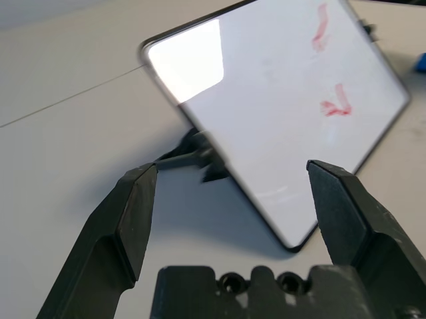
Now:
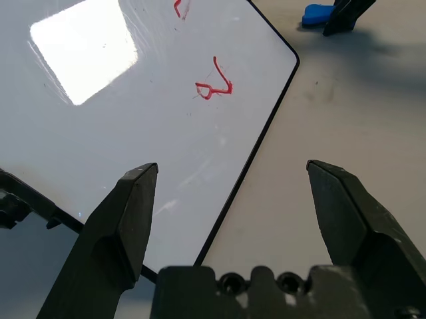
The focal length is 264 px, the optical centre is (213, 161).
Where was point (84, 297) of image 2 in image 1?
on the gripper
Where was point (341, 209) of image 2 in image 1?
on the gripper
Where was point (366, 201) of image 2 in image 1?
on the gripper
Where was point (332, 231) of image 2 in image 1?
on the gripper
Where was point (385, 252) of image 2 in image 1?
on the gripper
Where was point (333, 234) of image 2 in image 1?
on the gripper
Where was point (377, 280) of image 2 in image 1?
on the gripper
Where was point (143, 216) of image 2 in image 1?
on the gripper
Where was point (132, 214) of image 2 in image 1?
on the gripper
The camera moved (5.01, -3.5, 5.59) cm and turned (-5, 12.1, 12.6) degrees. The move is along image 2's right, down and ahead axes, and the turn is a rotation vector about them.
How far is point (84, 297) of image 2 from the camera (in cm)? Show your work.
Match in image 1: it moves with the camera, so can't triangulate
Estimated depth: about 6.4 cm
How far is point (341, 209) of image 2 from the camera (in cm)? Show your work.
Match in image 1: it moves with the camera, so can't triangulate
Estimated depth: about 9.1 cm
